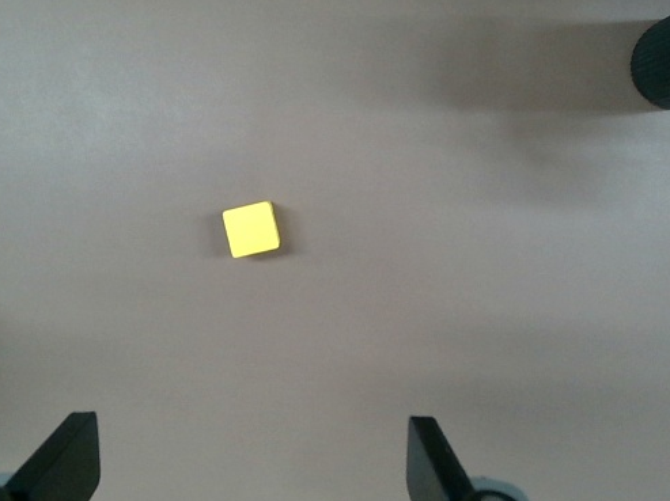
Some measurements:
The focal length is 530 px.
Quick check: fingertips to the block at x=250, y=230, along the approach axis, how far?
38.1 cm
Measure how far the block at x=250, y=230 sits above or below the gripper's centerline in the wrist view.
up: 2.4 cm
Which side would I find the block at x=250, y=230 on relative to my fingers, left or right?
left
